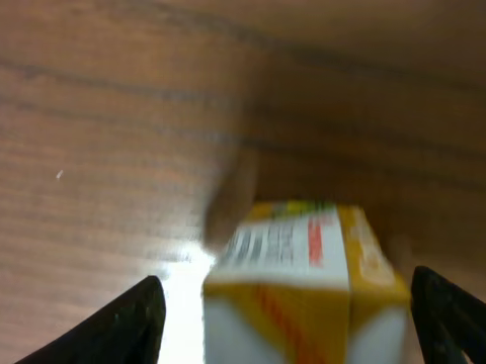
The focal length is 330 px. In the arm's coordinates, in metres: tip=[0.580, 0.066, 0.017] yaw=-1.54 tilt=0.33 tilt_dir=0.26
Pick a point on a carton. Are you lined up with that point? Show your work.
Carton: pixel (308, 298)
Going straight down, the gripper lands at: (283, 274)
Gap right in the image: about 0.009 m
Gap up in the image: about 0.018 m, ignoring height (the point only appears below the landing spot because of the viewpoint)
Image right, in the arm's axes = (cos(yaw), sin(yaw)) = (cos(-1.54), sin(-1.54)) = (0.031, -1.000)
Image up, in the arm's axes = (-sin(yaw), cos(yaw)) = (1.000, 0.031)
Move = gap right * image right + gap up * image up = 0.009 * (0.031, -1.000) + 0.018 * (1.000, 0.031) = (0.018, -0.008) m
New position = tip + move = (0.580, 0.066) + (0.018, -0.008) = (0.598, 0.058) m
Distance to move = sqrt(0.018^2 + (-0.008)^2) = 0.01970 m
Lined up (within 0.02 m)? 0.01970 < 0.02, so yes
